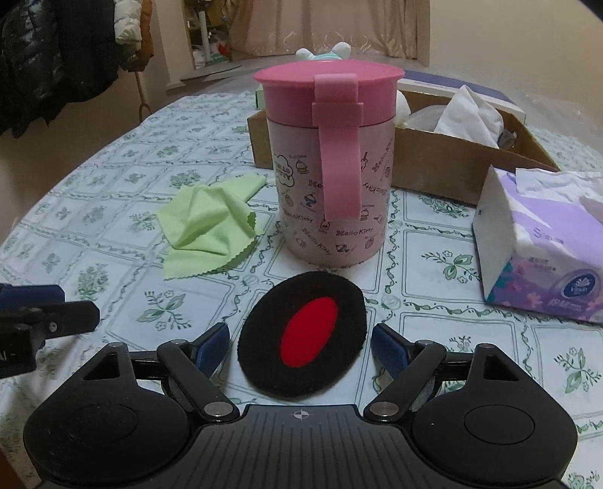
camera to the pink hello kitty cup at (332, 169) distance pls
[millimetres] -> 140 mm
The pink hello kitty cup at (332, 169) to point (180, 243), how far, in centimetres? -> 15.2 cm
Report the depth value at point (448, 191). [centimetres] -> 24.9 cm
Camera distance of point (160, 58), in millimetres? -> 1283 mm
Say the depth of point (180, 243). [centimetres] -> 22.8 cm
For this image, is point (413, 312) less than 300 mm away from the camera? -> yep
